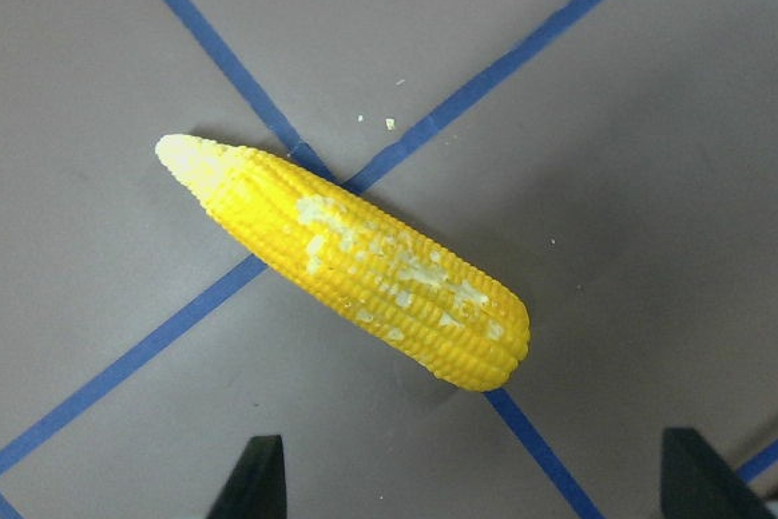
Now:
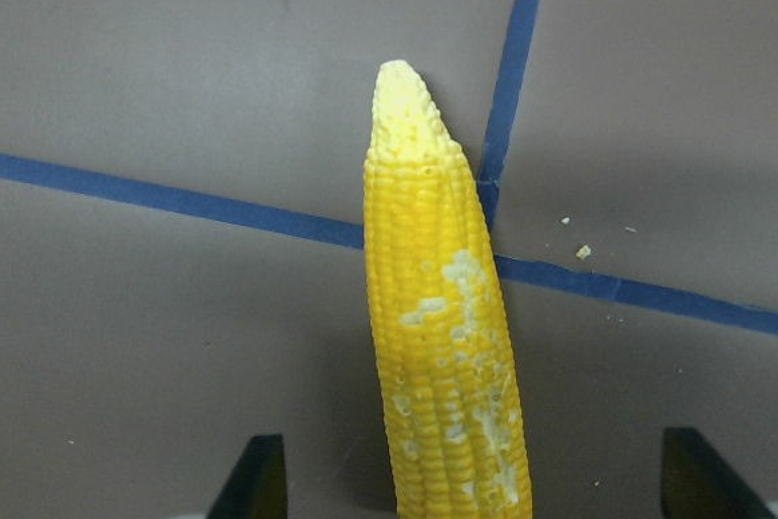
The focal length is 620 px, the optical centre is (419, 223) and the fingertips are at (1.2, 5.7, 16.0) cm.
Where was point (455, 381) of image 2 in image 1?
[372, 271]
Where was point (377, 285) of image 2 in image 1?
[281, 268]
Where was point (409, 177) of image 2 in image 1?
[227, 193]
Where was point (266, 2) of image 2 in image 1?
[71, 186]
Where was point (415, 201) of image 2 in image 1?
[243, 202]
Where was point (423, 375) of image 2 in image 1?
[353, 287]
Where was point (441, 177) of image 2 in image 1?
[244, 173]
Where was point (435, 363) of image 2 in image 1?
[350, 274]
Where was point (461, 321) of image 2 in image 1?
[340, 236]
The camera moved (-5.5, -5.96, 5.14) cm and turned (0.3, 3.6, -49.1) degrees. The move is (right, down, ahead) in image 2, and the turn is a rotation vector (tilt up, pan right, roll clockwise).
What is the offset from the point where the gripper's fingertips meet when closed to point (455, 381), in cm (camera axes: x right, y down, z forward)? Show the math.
In image 1: (372, 271)
Lens distortion: small
Corrected for the turn = (372, 271) rotated by (-0.3, -3.6, 49.1) degrees = (316, 206)
Parallax in y = 206 − 381 = -175 px
Pixels from centre = 206 − 223 = -17 px
Depth = (focal length × move down − pixels from centre × move ahead) / parallax = (620 × (-5.96) − (-17) × 5.14) / (-175) = (-3695.2 − (-87.38)) / (-175) = -3607.82 / (-175) = 20.6 cm
Right of the camera = (x − centre x) × depth / focal length = (455 − 419) × 20.6 / 620 = 1.2 cm
Down from the camera = (y − centre y) × depth / focal length = (381 − 223) × 20.6 / 620 = 5.2 cm
From the fingertips = (right, down, depth) − fingertips = (1.2, 5.2, 20.6) − (1.2, 5.7, 16.0) = (0.0, -0.5, 4.6) cm
Between the fingers? no
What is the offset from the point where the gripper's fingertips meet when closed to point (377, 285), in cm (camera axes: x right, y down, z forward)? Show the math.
In image 1: (281, 268)
Lens distortion: small
Corrected for the turn = (281, 268) rotated by (-0.3, -3.6, 49.1) degrees = (257, 134)
Parallax in y = 134 − 285 = -151 px
Pixels from centre = 134 − 223 = -89 px
Depth = (focal length × move down − pixels from centre × move ahead) / parallax = (620 × (-5.96) − (-89) × 5.14) / (-151) = (-3695.2 − (-457.46)) / (-151) = -3237.74 / (-151) = 21.4 cm
Right of the camera = (x − centre x) × depth / focal length = (377 − 419) × 21.4 / 620 = -1.4 cm
Down from the camera = (y − centre y) × depth / focal length = (285 − 223) × 21.4 / 620 = 2.1 cm
From the fingertips = (right, down, depth) − fingertips = (-1.4, 2.1, 21.4) − (1.2, 5.7, 16.0) = (-2.6, -3.6, 5.4) cm
Between the fingers? no
